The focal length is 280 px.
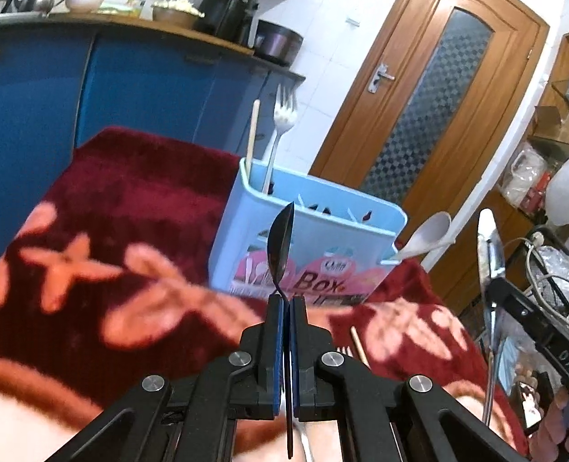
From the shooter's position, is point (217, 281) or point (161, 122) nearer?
point (217, 281)

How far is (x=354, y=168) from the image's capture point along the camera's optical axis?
1.509 m

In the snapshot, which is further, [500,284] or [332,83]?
[332,83]

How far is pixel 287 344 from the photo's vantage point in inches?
3.95

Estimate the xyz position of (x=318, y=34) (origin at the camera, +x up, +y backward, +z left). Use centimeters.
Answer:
(108.3, -126.2, -18.4)

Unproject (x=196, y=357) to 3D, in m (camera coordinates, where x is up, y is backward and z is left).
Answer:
(-0.091, -0.181, 0.063)

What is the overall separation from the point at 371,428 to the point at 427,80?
5.212ft

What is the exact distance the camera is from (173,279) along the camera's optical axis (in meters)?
0.231

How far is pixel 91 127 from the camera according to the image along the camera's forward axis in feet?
1.577

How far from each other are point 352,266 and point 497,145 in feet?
4.916

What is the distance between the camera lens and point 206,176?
40.3 cm

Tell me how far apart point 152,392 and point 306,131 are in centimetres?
158.8

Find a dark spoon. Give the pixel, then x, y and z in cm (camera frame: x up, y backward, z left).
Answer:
[280, 245], at (-0.7, -13.0, 0.2)

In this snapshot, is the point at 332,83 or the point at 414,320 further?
the point at 332,83

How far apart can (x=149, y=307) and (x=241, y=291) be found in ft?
0.286

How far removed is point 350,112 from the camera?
4.557 ft

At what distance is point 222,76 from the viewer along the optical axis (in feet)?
2.676

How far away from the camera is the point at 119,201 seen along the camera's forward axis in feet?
0.911
